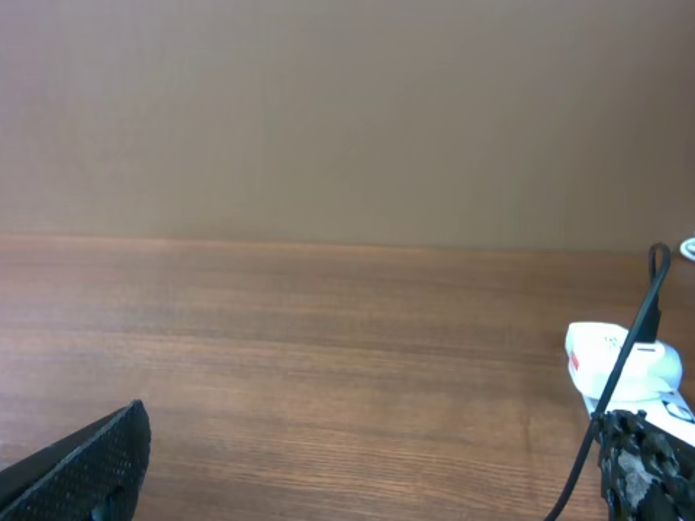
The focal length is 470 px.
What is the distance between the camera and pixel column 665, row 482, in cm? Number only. 7.2
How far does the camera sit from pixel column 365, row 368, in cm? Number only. 40.8
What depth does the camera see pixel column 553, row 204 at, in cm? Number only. 58.9
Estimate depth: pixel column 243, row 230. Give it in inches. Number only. 26.7
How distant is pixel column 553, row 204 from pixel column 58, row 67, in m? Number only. 0.660
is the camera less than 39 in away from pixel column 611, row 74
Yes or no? Yes.
